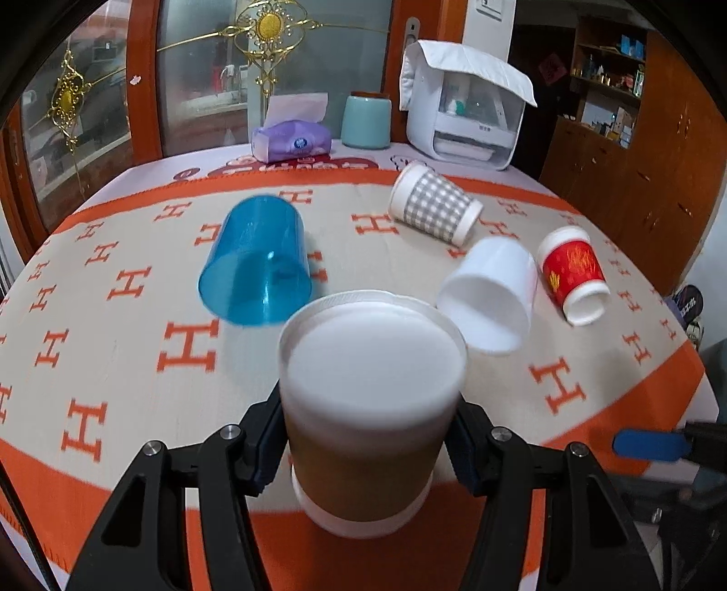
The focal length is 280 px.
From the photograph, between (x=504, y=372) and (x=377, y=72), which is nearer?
(x=504, y=372)

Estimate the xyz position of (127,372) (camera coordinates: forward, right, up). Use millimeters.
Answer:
(139, -166, -51)

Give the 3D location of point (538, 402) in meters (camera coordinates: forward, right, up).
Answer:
(0.158, 0.123, -0.073)

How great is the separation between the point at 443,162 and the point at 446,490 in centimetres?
61.8

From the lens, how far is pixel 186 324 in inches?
6.98

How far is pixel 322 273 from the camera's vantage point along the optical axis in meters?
0.233

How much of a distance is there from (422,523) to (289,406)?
10.0 cm

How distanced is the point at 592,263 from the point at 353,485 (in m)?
0.267

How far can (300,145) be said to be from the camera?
45.9cm

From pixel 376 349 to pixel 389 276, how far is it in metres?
0.164

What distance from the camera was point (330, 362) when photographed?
74 millimetres

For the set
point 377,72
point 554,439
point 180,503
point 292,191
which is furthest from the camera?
point 377,72

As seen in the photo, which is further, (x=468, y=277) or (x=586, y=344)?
(x=586, y=344)

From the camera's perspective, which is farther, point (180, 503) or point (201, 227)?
point (201, 227)

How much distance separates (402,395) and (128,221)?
43.3cm

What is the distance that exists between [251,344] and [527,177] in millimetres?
802

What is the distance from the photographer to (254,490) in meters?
0.061

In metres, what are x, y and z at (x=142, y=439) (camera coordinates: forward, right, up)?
(0.110, -0.130, -0.083)

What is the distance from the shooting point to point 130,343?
0.156 m

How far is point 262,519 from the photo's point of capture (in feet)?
0.316

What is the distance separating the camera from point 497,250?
0.190 metres

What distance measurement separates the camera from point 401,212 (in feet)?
0.933

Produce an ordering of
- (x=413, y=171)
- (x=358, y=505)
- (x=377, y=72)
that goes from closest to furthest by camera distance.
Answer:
(x=358, y=505) → (x=413, y=171) → (x=377, y=72)
